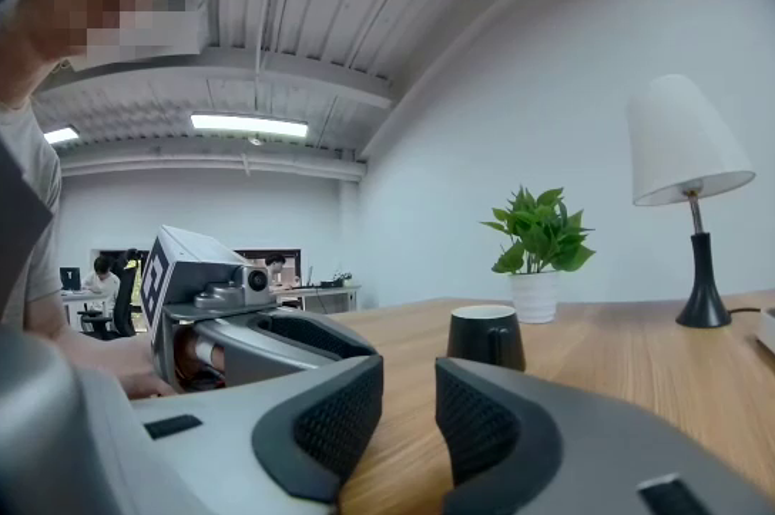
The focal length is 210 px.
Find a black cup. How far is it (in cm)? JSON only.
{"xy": [485, 336], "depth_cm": 18.6}
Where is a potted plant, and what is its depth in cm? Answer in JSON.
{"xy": [536, 248], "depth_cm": 37.6}
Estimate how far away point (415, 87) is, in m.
1.75
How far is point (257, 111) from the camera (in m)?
2.06
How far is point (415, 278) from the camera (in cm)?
191.5
